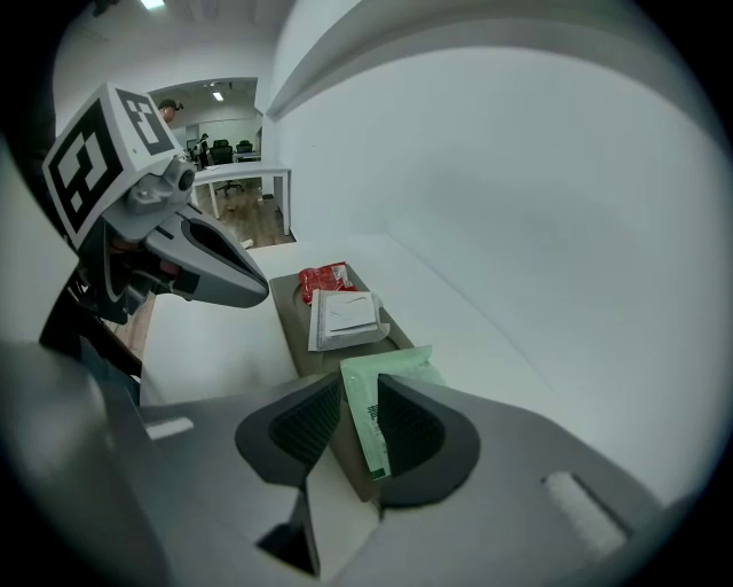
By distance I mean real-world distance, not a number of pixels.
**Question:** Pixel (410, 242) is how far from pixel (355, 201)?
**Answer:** Straight line: 13.6 inches.

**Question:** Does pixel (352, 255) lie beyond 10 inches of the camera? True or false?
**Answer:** true

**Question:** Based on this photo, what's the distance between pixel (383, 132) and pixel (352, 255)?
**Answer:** Close to 17.5 inches.

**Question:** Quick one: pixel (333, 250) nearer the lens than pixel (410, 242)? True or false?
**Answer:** true

